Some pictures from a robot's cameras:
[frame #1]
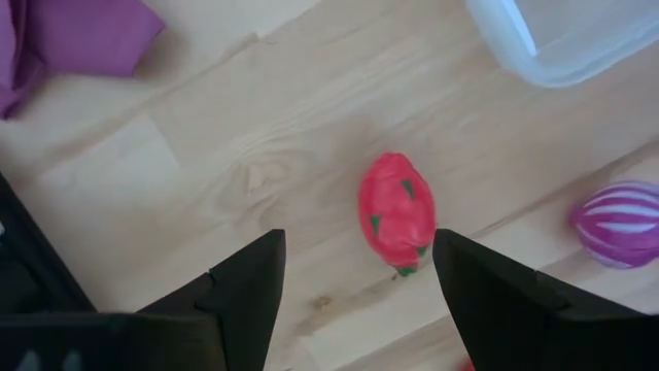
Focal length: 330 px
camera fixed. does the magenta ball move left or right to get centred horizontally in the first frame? left
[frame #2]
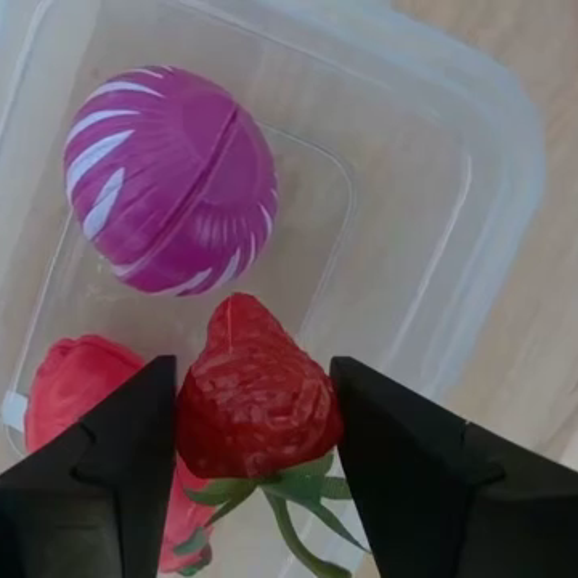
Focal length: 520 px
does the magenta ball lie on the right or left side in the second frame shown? left
